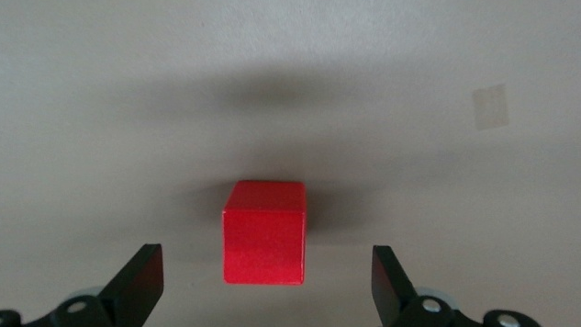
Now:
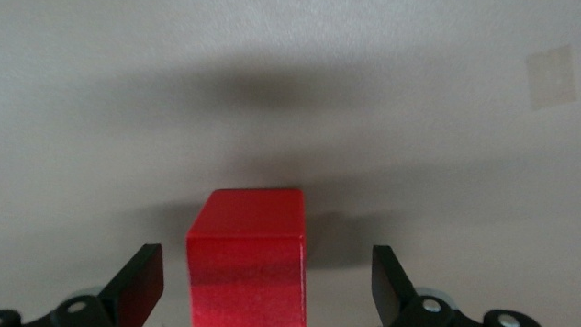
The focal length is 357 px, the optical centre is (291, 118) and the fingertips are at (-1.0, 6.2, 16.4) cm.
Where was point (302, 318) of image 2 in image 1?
[301, 272]
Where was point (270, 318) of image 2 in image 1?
[278, 271]
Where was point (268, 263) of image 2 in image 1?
[279, 231]
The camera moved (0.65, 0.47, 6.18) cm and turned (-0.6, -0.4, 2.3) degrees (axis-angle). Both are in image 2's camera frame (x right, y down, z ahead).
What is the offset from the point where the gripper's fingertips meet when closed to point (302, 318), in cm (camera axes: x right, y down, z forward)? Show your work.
In image 1: (301, 272)
Lens distortion: small
Corrected for the turn = (301, 272) rotated by (0.6, 0.4, -2.3) degrees = (310, 267)
Disparity in y = 267 − 318 = -51 px
Pixels from centre = 267 − 118 = 149 px
Depth = (focal length × move down − pixels from centre × move ahead) / disparity = (357 × 0.47 − 149 × 6.18) / (-51) = (167.79 − 920.82) / (-51) = -753.03 / (-51) = 14.8 cm
Right of the camera = (x − centre x) × depth / focal length = (302 − 291) × 14.8 / 357 = 0.5 cm
Down from the camera = (y − centre y) × depth / focal length = (318 − 118) × 14.8 / 357 = 8.3 cm
Offset = (right, down, depth) − fingertips = (0.5, 8.3, 14.8) − (-1.0, 6.2, 16.4) = (1.5, 2.1, -1.6) cm
Between the fingers? no
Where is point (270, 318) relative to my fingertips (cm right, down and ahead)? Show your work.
In image 1: (278, 271)
Lens distortion: small
Corrected for the turn = (278, 271) rotated by (0.6, 0.4, -2.3) degrees = (287, 267)
Disparity in y = 267 − 318 = -51 px
Pixels from centre = 267 − 118 = 149 px
Depth = (focal length × move down − pixels from centre × move ahead) / disparity = (357 × 0.47 − 149 × 6.18) / (-51) = (167.79 − 920.82) / (-51) = -753.03 / (-51) = 14.8 cm
Right of the camera = (x − centre x) × depth / focal length = (270 − 291) × 14.8 / 357 = -0.9 cm
Down from the camera = (y − centre y) × depth / focal length = (318 − 118) × 14.8 / 357 = 8.3 cm
Offset = (right, down, depth) − fingertips = (-0.9, 8.3, 14.8) − (-1.0, 6.2, 16.4) = (0.1, 2.1, -1.6) cm
Between the fingers? no
